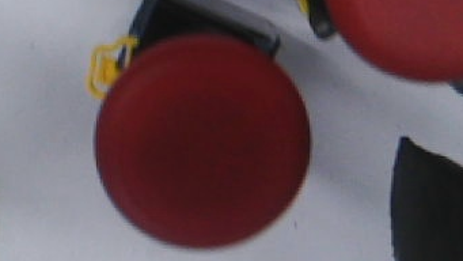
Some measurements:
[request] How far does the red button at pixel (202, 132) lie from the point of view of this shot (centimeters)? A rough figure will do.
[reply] 11 cm
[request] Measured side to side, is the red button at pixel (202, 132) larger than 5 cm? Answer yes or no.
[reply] no
